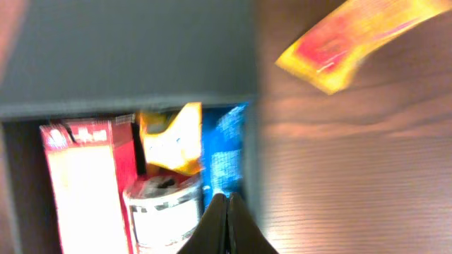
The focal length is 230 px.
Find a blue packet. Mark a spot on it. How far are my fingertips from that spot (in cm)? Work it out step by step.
Where the fingertips would meet: pixel (223, 210), depth ≈ 9.5 cm
Blue packet: pixel (223, 120), depth ≈ 20.4 cm
Ahead = object depth - fingertip depth = 20.4 - 9.5 = 10.9 cm
Right of the fingertips ≈ 0.0 cm
Down from the fingertips ≈ -4.0 cm
Distance = √(ahead² + right² + down²) = √(10.9² + 0.0² + (-4.0)²) = 11.6 cm
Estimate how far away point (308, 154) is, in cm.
24.4
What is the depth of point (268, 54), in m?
0.234
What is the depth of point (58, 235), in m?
0.216
